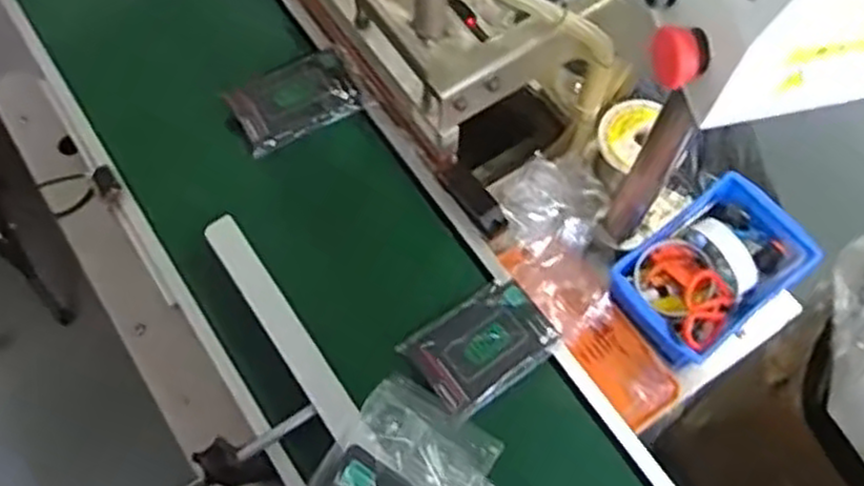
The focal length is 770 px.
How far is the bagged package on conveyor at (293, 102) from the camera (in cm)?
87.5
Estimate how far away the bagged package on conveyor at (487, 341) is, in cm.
76.4
